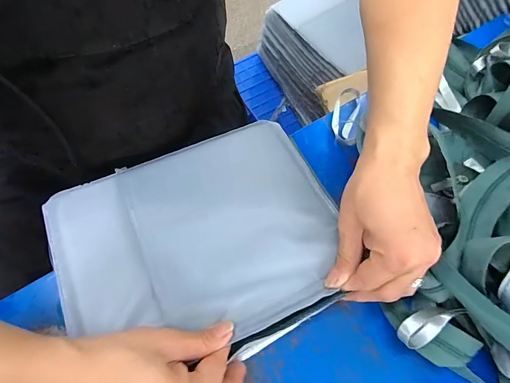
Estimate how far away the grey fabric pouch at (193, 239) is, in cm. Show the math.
Endpoints: (46, 234), (337, 234)
Physical size ≈ 31.3 cm
Apparent size = 337 - 46 = 291 px
Focal length ≈ 320 px
Depth = focal length · physical size / apparent size = 320 · 31.3 / 291 = 34.4 cm
